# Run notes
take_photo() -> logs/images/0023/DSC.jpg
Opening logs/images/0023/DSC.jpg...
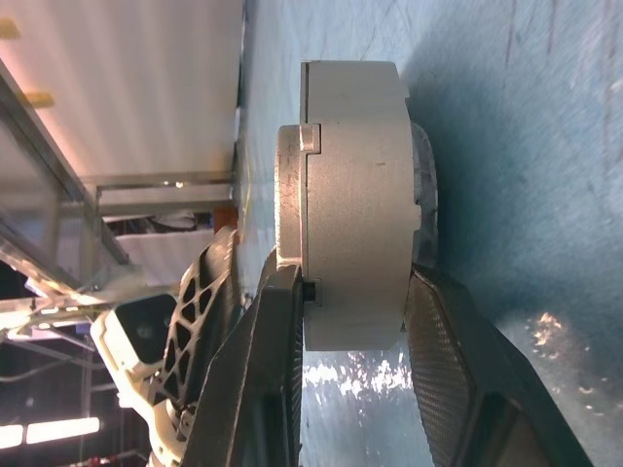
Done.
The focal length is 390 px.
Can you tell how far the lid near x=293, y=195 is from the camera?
3.5 in
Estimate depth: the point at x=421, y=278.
3.3 in
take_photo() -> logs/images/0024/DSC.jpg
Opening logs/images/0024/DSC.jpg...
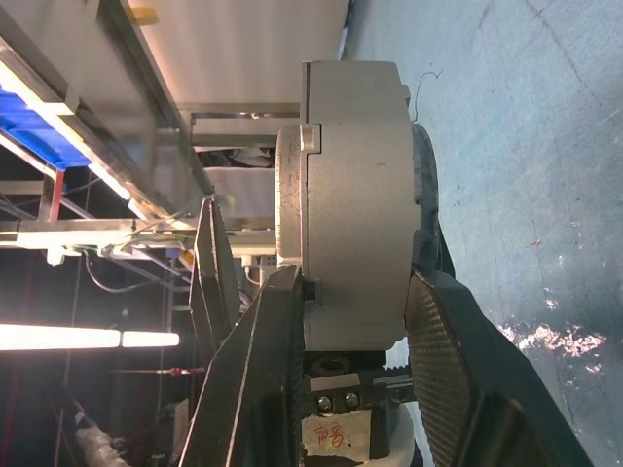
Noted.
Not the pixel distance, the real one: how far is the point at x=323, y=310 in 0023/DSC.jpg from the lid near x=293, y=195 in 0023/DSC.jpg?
1.1 in
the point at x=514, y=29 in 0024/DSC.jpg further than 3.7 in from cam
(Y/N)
Y
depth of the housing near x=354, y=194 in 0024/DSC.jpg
3.4 in
